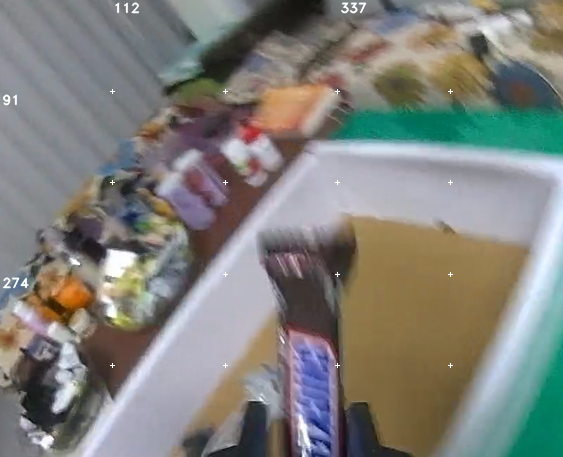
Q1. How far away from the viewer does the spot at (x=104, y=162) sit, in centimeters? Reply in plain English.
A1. The estimated depth of the spot at (x=104, y=162) from the camera is 289 cm.

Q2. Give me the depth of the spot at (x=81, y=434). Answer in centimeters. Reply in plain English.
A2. In camera coordinates, the spot at (x=81, y=434) has a depth of 68 cm.

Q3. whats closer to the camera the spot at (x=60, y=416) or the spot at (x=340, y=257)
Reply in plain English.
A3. Of the spot at (x=60, y=416) and the spot at (x=340, y=257), nearest the camera position is the spot at (x=340, y=257).

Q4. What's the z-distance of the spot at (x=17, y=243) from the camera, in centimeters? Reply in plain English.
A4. Judging by eye, the spot at (x=17, y=243) is 261 cm from the camera.

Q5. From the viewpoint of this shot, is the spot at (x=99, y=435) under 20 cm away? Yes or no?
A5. No.

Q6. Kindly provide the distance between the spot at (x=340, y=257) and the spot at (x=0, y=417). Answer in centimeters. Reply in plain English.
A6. The distance separating the spot at (x=340, y=257) and the spot at (x=0, y=417) is roughly 284 cm.

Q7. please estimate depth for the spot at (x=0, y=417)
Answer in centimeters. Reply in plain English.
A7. The z-distance from the camera to the spot at (x=0, y=417) is 209 cm.

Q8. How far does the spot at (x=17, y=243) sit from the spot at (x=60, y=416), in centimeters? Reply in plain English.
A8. Measured in 3D, the distance from the spot at (x=60, y=416) to the spot at (x=17, y=243) is 241 cm.

